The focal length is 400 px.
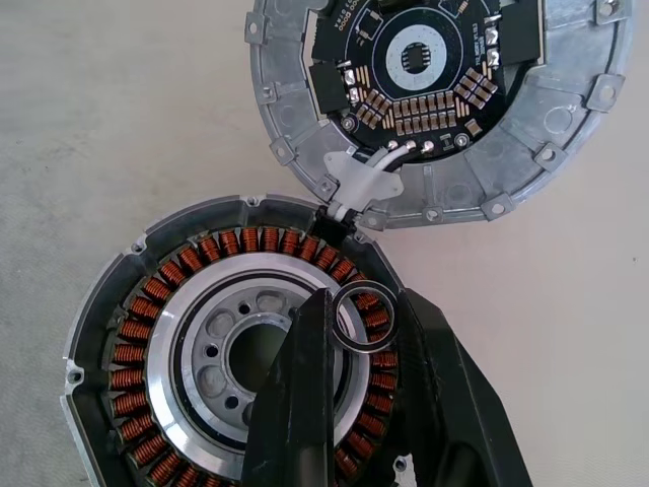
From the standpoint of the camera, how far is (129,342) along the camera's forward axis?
0.315ft

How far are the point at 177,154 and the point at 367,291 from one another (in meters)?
0.094

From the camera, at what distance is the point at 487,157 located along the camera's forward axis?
95mm

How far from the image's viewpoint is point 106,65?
0.160 meters

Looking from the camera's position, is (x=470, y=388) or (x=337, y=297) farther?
(x=337, y=297)

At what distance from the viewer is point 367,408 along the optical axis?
9.9cm

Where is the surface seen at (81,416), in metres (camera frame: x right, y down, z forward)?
(-0.053, 0.039, 0.088)

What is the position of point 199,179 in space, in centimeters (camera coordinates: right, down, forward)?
(-4.4, -2.3, 14.5)

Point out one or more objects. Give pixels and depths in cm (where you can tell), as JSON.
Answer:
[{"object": "lid", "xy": [437, 100], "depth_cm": 9.7}, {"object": "motor housing", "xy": [203, 344], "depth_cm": 9.8}, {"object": "small metal ring", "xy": [363, 318]}]

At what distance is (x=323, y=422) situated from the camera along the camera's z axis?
0.061 m

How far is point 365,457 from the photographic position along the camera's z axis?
3.68 inches

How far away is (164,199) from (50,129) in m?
0.050

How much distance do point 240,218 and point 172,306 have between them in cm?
3.0

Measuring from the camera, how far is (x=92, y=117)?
149 millimetres

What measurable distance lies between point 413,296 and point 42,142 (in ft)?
0.452

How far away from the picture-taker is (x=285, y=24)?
0.101 metres

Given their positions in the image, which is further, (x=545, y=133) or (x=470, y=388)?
(x=545, y=133)

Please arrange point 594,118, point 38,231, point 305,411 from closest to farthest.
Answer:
point 305,411 → point 594,118 → point 38,231
